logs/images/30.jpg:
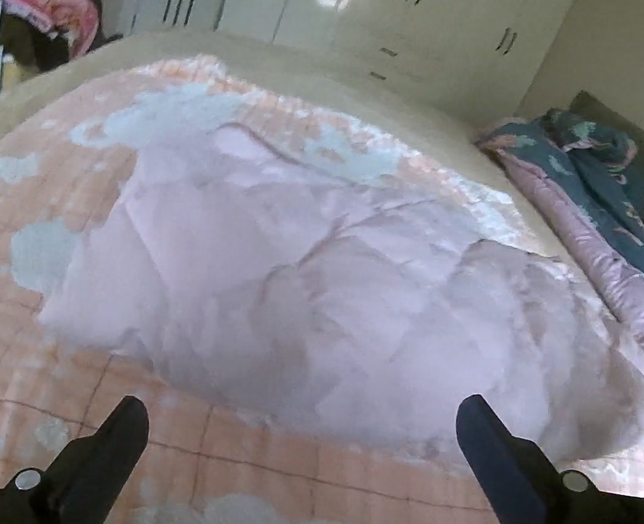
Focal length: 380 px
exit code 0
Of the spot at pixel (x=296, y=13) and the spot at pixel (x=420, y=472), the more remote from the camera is the spot at pixel (x=296, y=13).
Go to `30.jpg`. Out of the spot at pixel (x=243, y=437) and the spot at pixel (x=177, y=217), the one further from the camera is the spot at pixel (x=243, y=437).
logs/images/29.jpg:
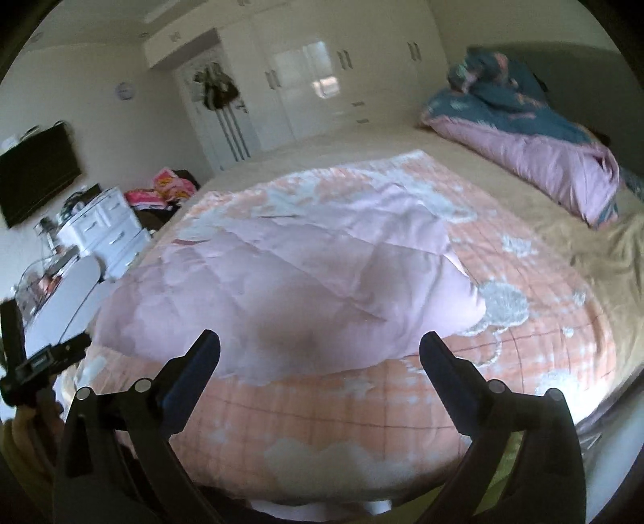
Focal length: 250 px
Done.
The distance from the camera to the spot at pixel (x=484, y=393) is 6 cm.
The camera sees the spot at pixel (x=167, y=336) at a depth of 26 cm.
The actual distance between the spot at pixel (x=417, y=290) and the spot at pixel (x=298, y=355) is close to 12 cm.
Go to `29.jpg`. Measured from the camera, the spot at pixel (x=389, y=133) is 121 cm away.
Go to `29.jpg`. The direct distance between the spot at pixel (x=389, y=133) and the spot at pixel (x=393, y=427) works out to 138 cm.
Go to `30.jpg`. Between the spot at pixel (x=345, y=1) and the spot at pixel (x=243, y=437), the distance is 279 cm.
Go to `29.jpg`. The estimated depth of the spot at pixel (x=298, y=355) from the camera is 22 cm.
